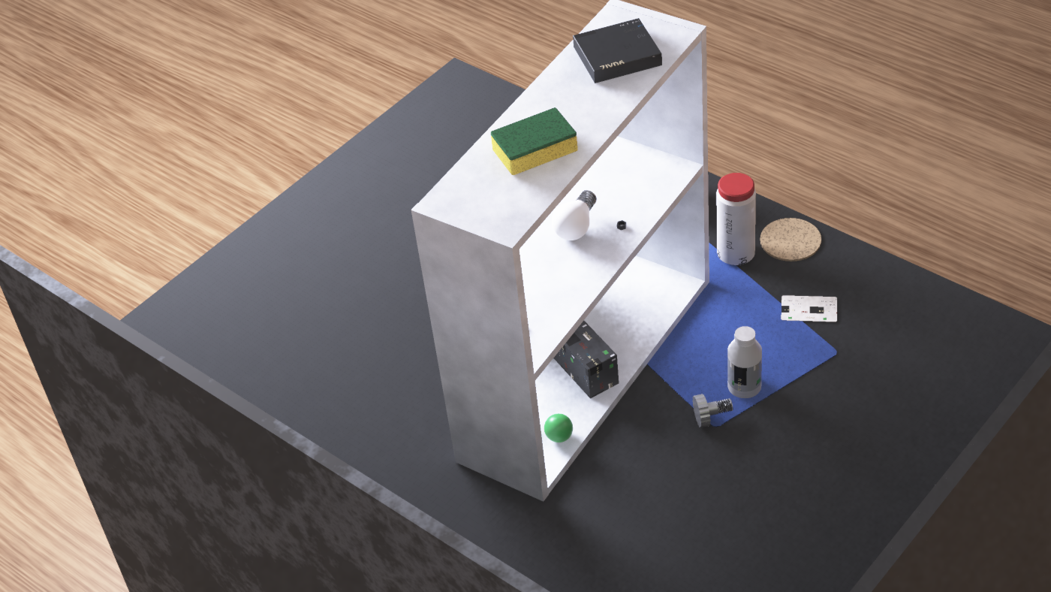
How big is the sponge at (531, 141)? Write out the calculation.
Physical size ≈ 10.3 cm
Edges: (497, 155), (571, 126)
Size in pixels = √((571 - 497)² + (155 - 126)²) = 79 px
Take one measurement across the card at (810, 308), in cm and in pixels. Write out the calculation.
Physical size ≈ 8.5 cm
Edges: (781, 307), (836, 309)
Size in pixels = √((836 - 781)² + (309 - 307)²) = 55 px
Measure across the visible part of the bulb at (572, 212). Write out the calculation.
Physical size ≈ 6.3 cm
Edges: (565, 239), (577, 197)
Size in pixels = √((577 - 565)² + (239 - 197)²) = 44 px
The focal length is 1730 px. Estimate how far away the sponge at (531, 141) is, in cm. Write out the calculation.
Depth = focal length · physical size / size in pixels = 1730 · 10.3 / 79 = 225.6 cm
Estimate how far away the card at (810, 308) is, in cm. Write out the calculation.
Depth = focal length · physical size / size in pixels = 1730 · 8.5 / 55 = 267.4 cm
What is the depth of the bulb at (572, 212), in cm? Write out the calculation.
Depth = focal length · physical size / size in pixels = 1730 · 6.3 / 44 = 247.7 cm
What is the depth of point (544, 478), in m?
2.453
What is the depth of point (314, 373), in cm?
269.5
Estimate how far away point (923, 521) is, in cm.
203.7
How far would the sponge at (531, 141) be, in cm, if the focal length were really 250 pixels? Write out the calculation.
Depth = focal length · physical size / size in pixels = 250 · 10.3 / 79 = 32.6 cm
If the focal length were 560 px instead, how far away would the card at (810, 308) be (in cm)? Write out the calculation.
Depth = focal length · physical size / size in pixels = 560 · 8.5 / 55 = 86.5 cm
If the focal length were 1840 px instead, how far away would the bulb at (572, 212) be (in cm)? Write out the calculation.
Depth = focal length · physical size / size in pixels = 1840 · 6.3 / 44 = 263.5 cm
